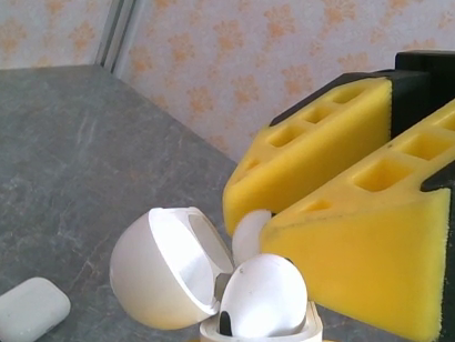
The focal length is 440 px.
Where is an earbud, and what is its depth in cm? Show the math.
Position in the image: (263, 304)
Opposite edges: (223, 296), (306, 296)
Apparent size = 306 − 223 = 83 px
Real size ≈ 1.4 cm
Depth = focal length × real size / apparent size = 440 × 1.4 / 83 = 7.4 cm
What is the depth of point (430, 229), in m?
0.080
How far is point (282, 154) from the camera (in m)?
0.118
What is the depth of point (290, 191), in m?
0.121
